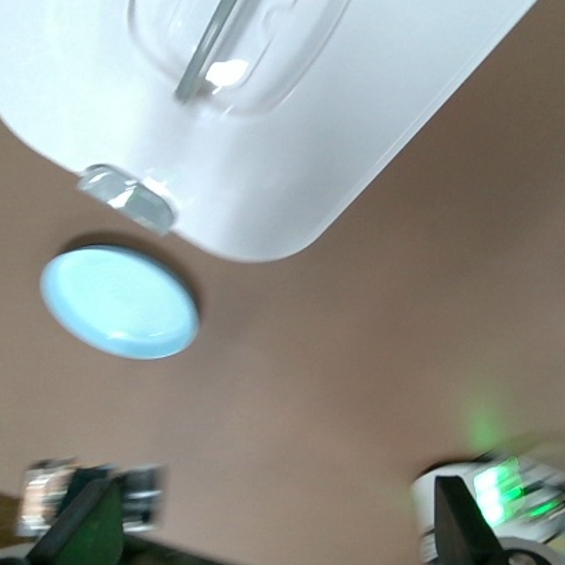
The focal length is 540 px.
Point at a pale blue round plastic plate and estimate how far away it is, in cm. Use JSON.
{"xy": [112, 295], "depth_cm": 66.8}
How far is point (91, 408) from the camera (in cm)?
87.1
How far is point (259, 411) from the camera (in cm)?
80.9
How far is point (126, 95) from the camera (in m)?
0.317
